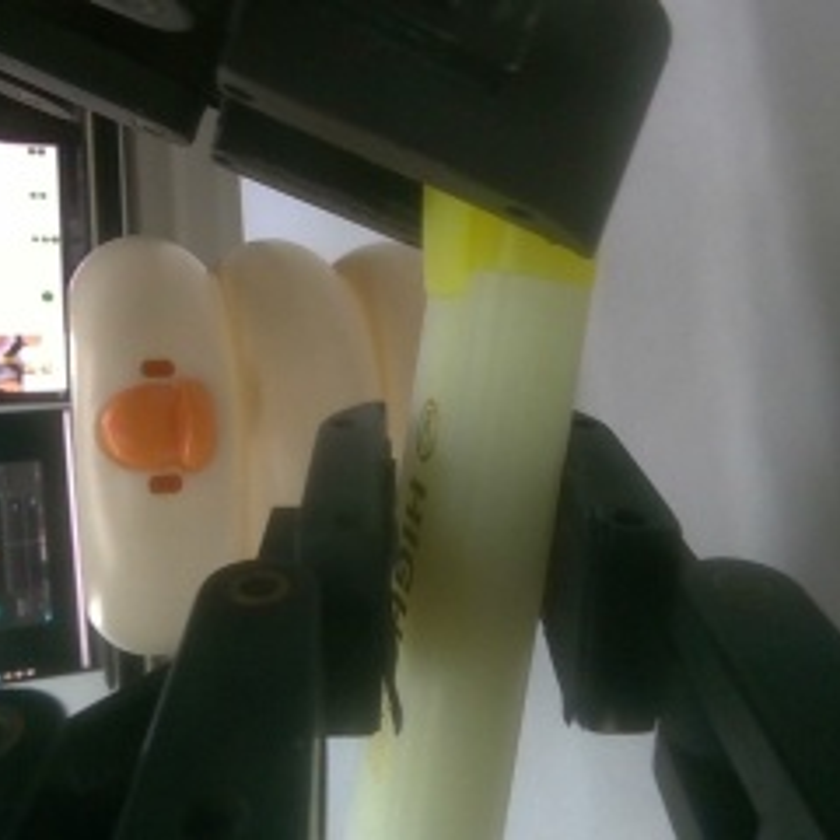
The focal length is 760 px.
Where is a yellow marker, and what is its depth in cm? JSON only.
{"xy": [505, 281], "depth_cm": 7.3}
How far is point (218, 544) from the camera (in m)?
0.160
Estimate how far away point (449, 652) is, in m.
0.083
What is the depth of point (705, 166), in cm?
12.6
